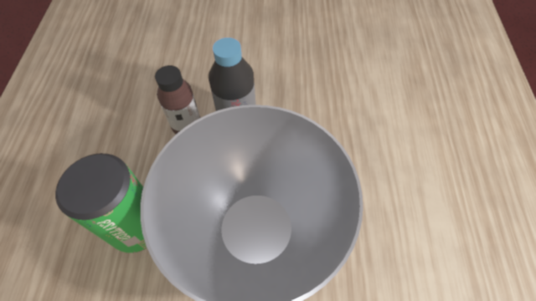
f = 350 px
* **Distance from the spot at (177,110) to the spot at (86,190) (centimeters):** 15.5 cm
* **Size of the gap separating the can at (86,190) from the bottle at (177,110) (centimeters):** 9.8 cm
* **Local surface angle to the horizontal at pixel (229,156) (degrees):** 57°
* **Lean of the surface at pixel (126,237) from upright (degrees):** 0°
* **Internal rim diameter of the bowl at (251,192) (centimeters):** 19.7 cm
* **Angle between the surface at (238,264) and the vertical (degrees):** 47°
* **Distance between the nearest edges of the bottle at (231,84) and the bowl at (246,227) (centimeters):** 2.8 cm
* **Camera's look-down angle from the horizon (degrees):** 60°
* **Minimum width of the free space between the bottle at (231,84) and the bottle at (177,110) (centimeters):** 2.4 cm
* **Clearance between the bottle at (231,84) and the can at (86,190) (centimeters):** 12.9 cm
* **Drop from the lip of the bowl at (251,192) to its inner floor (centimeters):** 10.4 cm
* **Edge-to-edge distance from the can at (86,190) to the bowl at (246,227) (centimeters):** 0.9 cm
